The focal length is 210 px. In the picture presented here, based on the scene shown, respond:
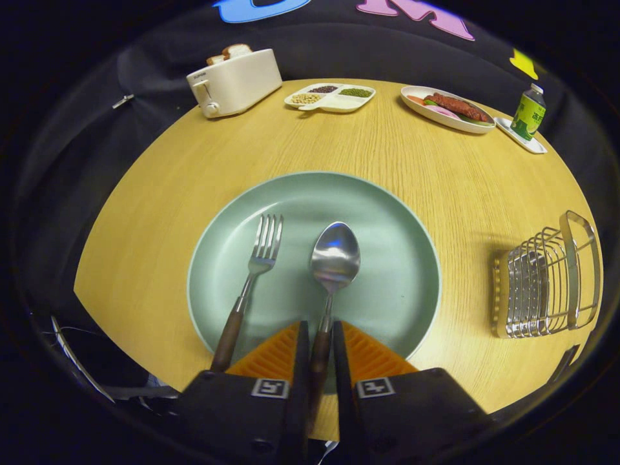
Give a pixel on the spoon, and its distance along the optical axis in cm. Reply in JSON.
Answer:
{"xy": [334, 258], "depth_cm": 17.4}

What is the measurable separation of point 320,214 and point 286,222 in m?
0.03

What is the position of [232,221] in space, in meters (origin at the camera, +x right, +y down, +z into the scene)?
(-0.077, -0.013, 0.199)

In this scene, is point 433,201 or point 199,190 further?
point 199,190

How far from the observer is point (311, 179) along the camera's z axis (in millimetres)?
204

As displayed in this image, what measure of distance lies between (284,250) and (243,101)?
1.280ft

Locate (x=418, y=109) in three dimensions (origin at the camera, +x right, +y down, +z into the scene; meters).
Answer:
(0.182, -0.249, 0.271)

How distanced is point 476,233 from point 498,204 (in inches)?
2.78

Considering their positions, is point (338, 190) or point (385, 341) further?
point (338, 190)

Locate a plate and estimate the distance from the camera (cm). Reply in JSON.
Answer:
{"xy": [396, 284], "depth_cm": 15.8}

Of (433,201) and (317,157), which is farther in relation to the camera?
(317,157)

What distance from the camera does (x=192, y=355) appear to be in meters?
0.15

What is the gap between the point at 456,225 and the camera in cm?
18.3

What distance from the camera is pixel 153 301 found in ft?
0.63

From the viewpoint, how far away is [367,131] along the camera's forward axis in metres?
0.28

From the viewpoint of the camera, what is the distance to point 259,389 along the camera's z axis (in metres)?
0.06

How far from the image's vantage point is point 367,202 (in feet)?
0.64

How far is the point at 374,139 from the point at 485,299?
0.27m

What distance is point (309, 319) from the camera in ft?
0.51
